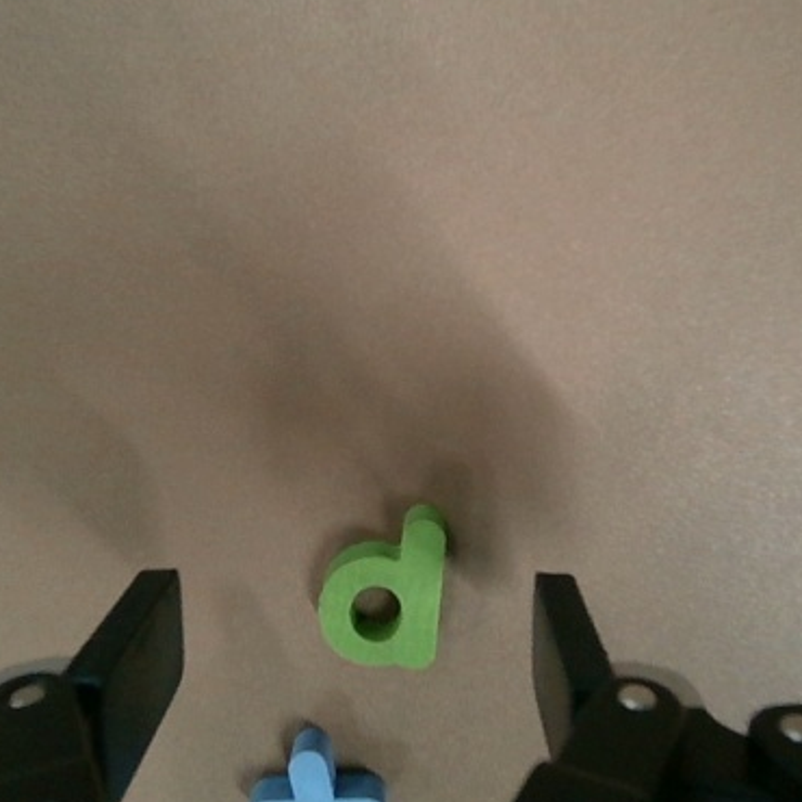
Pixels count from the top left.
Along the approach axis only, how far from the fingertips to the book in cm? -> Not in this picture
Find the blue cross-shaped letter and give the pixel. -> (319,787)
